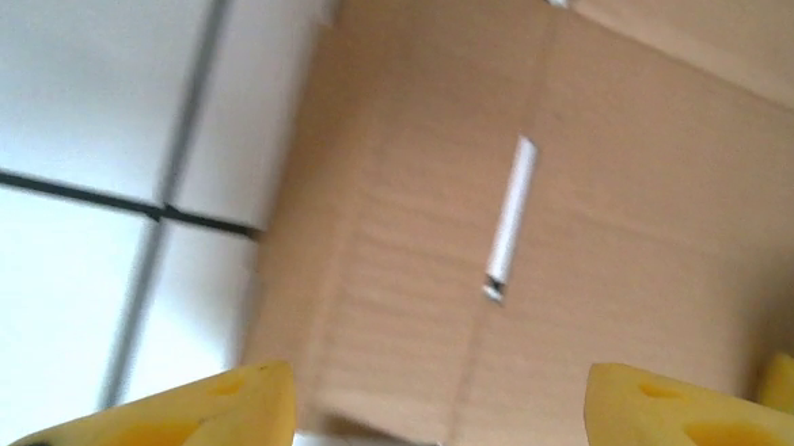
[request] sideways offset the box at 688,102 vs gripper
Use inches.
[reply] right by 4.0in
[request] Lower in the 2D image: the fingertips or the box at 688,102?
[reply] the fingertips
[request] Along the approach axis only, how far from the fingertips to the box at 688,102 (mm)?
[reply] 141mm
